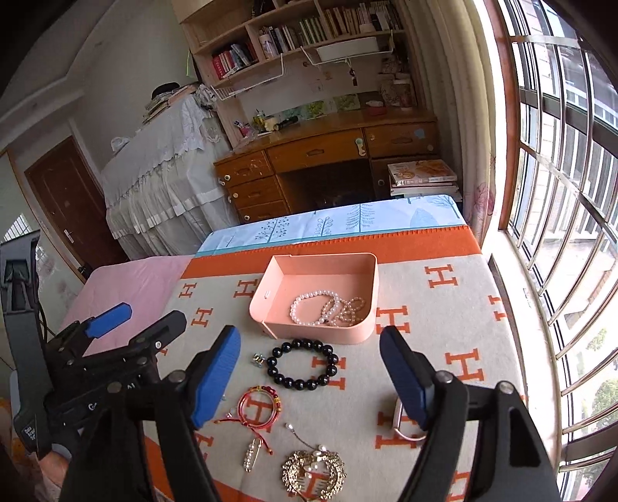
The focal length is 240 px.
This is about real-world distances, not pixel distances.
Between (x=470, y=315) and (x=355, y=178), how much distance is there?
1265mm

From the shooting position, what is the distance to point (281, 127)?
1.314m

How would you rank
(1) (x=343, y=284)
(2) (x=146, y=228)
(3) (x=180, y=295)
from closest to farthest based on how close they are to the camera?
1. (1) (x=343, y=284)
2. (3) (x=180, y=295)
3. (2) (x=146, y=228)

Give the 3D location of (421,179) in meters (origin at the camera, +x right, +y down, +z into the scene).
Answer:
(0.392, -0.304, 0.725)

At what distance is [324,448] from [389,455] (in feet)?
0.241

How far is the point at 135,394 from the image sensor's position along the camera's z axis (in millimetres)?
62

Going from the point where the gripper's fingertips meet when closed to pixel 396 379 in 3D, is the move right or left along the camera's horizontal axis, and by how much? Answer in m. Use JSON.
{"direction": "right", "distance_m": 0.036}

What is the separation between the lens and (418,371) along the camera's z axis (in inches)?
2.97

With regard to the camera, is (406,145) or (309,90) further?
(309,90)

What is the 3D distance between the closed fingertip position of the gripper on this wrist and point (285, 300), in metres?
0.262

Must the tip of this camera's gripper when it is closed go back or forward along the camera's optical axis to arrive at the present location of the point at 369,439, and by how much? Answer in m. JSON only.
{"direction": "forward", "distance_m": 0.073}

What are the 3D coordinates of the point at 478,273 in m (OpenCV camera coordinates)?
(0.263, 0.011, 0.300)

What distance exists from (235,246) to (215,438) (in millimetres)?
433

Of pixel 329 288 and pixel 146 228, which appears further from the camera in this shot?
pixel 146 228

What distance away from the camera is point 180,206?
4.313 ft

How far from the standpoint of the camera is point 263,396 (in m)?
0.278

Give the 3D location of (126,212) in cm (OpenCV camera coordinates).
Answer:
(-154.9, -45.2, 151.2)

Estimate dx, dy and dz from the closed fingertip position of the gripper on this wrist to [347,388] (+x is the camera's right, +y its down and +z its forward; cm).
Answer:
(4.5, 11.1, 12.7)

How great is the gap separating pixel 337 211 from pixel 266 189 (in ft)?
2.732

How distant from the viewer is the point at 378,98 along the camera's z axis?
1.157m

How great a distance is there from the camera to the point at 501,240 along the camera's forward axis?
0.728 m

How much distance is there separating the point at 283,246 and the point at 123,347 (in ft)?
1.338

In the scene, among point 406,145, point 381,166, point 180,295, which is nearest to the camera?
point 180,295

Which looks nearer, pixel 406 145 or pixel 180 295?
pixel 180 295

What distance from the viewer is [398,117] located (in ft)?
2.808

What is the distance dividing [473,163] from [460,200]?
195 mm

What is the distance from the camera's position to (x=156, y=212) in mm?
1386
